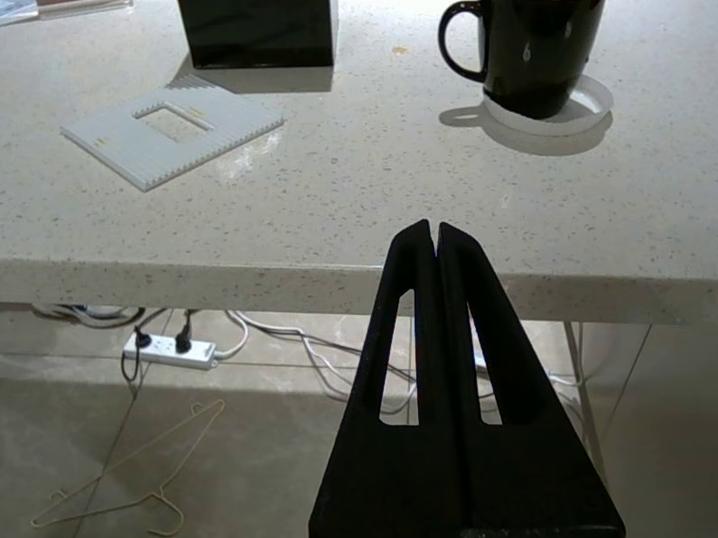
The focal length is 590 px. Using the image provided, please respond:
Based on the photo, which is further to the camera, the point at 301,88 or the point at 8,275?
the point at 301,88

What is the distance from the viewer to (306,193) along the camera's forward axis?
40.6 centimetres

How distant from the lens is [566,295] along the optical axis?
346mm

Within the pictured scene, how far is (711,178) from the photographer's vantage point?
1.316 ft

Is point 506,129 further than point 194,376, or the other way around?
point 194,376

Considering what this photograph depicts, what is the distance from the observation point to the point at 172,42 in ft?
2.01

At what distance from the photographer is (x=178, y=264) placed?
35.6 centimetres

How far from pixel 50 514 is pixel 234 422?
0.39 m

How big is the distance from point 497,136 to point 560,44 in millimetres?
79

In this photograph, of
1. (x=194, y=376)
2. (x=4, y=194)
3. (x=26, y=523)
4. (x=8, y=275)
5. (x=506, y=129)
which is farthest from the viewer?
(x=194, y=376)

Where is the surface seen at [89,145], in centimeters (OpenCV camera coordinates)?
(-20.6, -9.4, 45.6)

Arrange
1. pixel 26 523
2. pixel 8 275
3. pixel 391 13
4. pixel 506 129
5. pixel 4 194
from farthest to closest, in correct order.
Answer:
pixel 26 523 → pixel 391 13 → pixel 506 129 → pixel 4 194 → pixel 8 275

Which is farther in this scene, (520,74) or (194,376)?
(194,376)

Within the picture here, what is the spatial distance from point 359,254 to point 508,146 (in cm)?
16.8

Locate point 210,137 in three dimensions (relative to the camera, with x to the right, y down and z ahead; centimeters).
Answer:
(-11.4, -10.2, 46.0)

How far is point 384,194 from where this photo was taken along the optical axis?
402 millimetres

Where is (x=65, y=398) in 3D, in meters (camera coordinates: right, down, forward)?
(-0.668, 0.297, 1.353)

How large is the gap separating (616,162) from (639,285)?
0.405 ft

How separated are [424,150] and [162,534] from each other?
1.01 meters

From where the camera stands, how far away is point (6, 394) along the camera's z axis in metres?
1.37

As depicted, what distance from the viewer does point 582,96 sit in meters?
0.50

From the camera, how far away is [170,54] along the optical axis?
1.934ft

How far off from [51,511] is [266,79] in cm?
105.2
